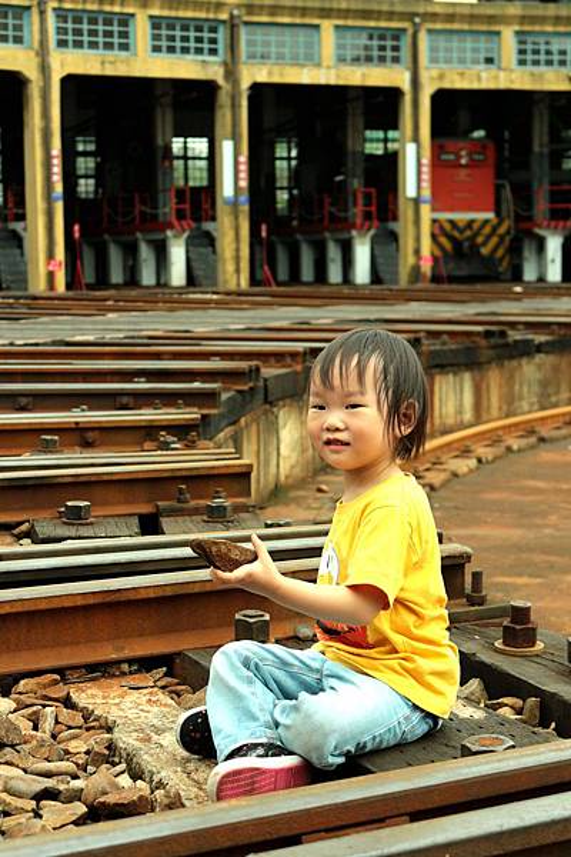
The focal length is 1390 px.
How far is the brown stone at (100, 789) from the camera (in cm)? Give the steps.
Edge pixels: (81, 801), (113, 775)
Physical span: about 9.1 cm
Span in pixels = sqrt((113 - 81)^2 + (801 - 775)^2) = 41 px
Distance = focal length * physical span / span in pixels = 1390 * 9.1 / 41 = 308.5 cm
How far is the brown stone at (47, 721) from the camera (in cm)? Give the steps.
Edge pixels: (48, 706), (46, 736)
Physical span: about 7.9 cm
Span in pixels = sqrt((48 - 46)^2 + (736 - 706)^2) = 30 px
Distance = focal length * physical span / span in pixels = 1390 * 7.9 / 30 = 366.0 cm
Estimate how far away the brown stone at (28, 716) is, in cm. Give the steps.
Edge pixels: (13, 717), (43, 717)
Physical span: about 8.2 cm
Span in pixels = 43 - 13 = 30 px
Distance = focal length * physical span / span in pixels = 1390 * 8.2 / 30 = 379.9 cm
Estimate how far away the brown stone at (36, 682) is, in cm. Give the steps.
Edge pixels: (10, 691), (61, 680)
Physical span: about 14.8 cm
Span in pixels = sqrt((61 - 10)^2 + (691 - 680)^2) = 52 px
Distance = focal length * physical span / span in pixels = 1390 * 14.8 / 52 = 395.6 cm
